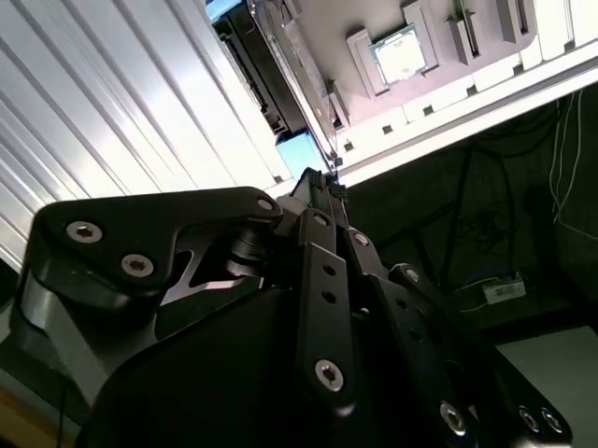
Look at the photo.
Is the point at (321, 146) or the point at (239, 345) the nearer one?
point at (239, 345)
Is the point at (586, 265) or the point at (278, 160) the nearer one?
point at (278, 160)
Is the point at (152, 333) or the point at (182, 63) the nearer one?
point at (152, 333)
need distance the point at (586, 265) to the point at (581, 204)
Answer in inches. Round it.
11
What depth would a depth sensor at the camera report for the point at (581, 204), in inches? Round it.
50
